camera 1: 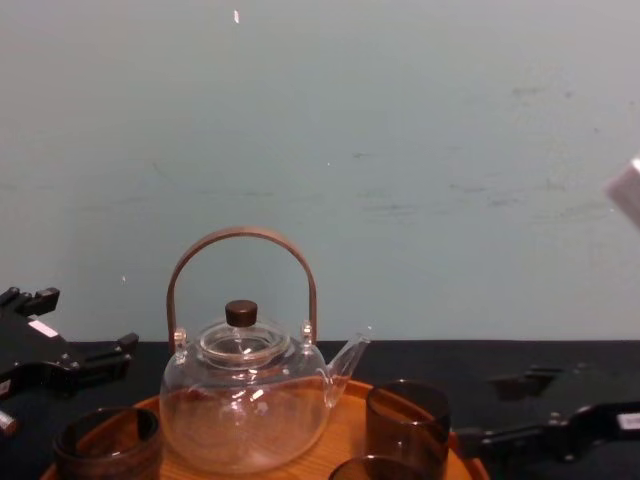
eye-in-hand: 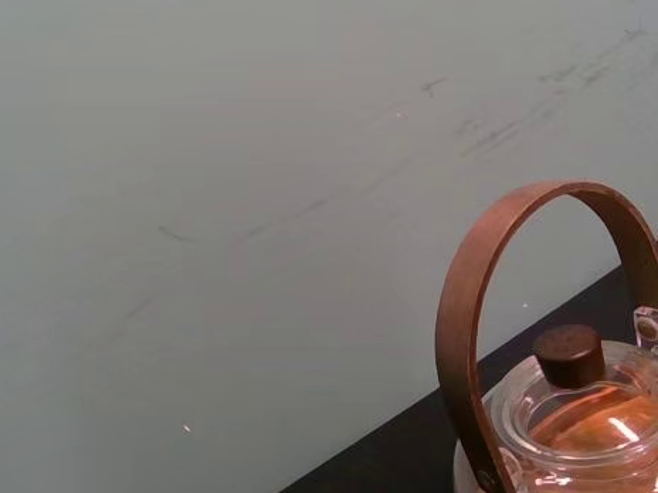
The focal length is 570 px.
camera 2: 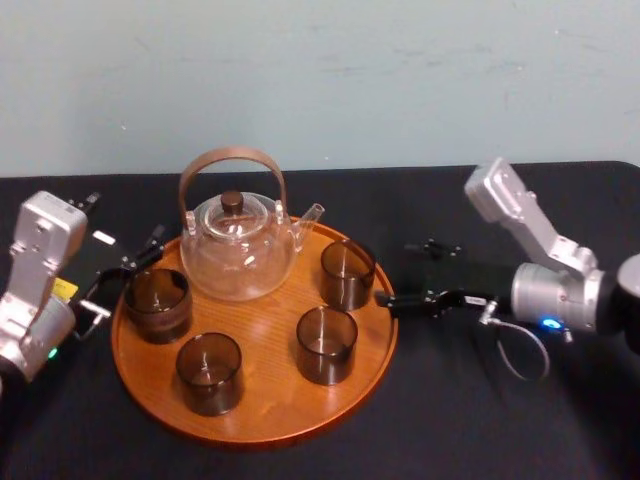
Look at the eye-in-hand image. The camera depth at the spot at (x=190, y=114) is 37.0 centimeters.
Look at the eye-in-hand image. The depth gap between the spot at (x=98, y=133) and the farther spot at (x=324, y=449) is 9.2 centimeters.
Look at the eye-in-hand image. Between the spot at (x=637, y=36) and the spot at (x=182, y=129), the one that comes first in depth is the spot at (x=182, y=129).
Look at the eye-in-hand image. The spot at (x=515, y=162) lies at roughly 43.8 centimeters from the camera.
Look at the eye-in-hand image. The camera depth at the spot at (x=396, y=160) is 41.1 centimeters.
